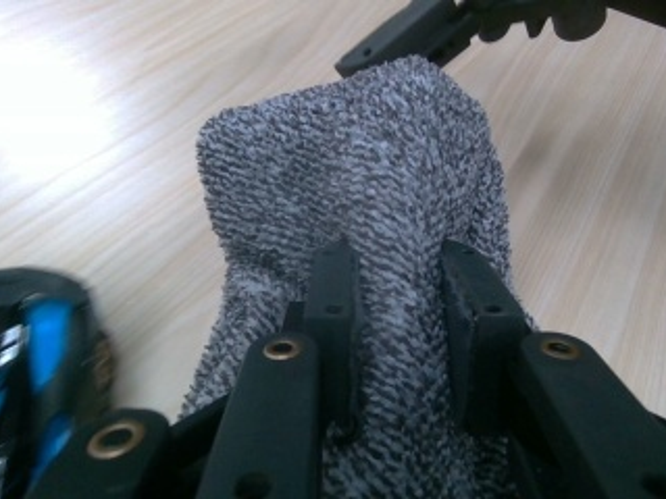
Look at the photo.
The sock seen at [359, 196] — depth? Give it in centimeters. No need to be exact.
9
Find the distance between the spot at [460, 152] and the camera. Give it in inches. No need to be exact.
4
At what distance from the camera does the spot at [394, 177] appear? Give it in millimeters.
87
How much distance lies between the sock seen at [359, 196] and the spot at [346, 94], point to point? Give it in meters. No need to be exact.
0.03
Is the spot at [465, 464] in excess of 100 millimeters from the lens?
no
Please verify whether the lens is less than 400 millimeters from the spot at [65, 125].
yes
